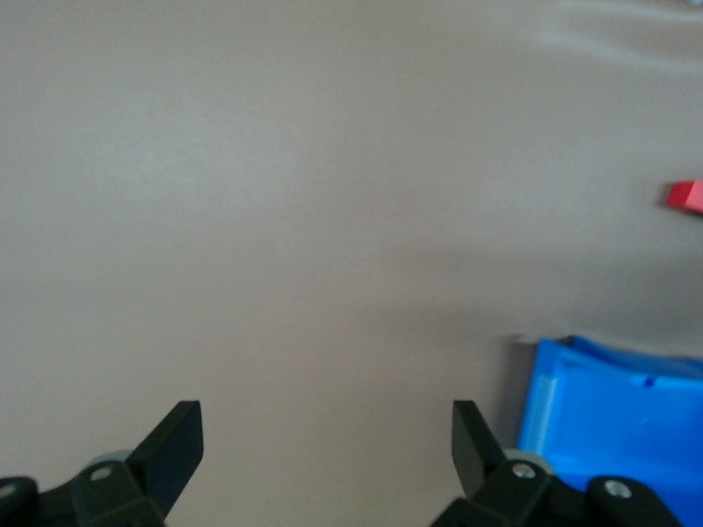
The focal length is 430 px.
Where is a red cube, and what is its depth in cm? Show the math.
Position in the image: (685, 197)
Edge pixels: (684, 180), (684, 210)
Span in pixels = 210 − 180 = 30 px
Physical span ≈ 4.3 cm
Depth = focal length × physical span / span in pixels = 430 × 4.3 / 30 = 61.6 cm
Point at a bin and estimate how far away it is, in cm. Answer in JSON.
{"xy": [614, 428], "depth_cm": 64.9}
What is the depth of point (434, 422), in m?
0.646
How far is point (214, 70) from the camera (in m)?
0.558
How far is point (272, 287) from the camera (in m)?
0.606
